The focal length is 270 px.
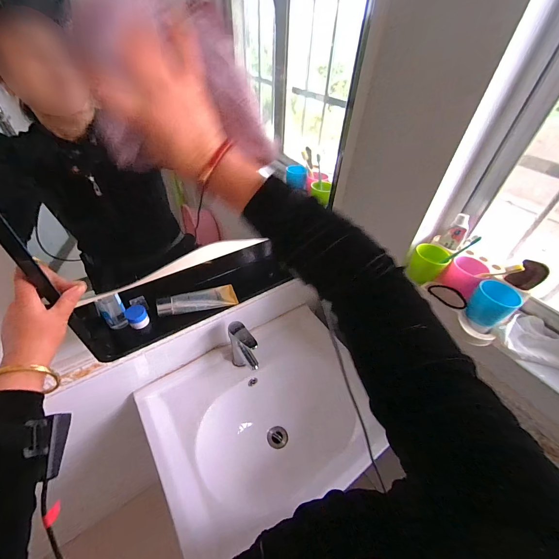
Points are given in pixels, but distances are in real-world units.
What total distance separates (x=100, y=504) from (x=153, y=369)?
325 millimetres

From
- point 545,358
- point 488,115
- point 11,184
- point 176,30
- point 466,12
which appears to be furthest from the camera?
point 11,184

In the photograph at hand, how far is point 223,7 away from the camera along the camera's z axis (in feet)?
3.602

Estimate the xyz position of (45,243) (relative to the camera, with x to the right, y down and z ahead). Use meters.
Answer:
(-0.732, -0.113, 0.847)

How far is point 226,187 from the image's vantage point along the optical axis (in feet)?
0.954

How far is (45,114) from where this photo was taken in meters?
0.584

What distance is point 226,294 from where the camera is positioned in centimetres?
60.8

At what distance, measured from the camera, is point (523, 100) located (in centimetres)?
49.0

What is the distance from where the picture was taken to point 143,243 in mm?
827

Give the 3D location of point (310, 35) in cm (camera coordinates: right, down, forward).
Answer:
(11.1, -87.6, 97.4)

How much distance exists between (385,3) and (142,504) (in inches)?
49.76

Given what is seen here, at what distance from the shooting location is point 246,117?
29.1 cm

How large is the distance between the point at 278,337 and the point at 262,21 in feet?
4.273

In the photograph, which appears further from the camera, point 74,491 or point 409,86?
point 74,491

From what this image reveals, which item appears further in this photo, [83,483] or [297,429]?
[297,429]

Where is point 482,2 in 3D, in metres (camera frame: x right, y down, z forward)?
(0.309, -0.423, 0.413)

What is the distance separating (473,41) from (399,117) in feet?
0.523

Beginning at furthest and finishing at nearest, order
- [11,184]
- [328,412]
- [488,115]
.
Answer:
[328,412] > [11,184] > [488,115]

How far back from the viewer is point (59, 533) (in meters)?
0.594

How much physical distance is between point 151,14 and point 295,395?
89.4 cm

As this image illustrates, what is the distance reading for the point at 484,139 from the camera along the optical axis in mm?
548

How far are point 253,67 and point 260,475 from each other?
64.75 inches

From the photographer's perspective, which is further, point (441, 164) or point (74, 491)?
point (74, 491)
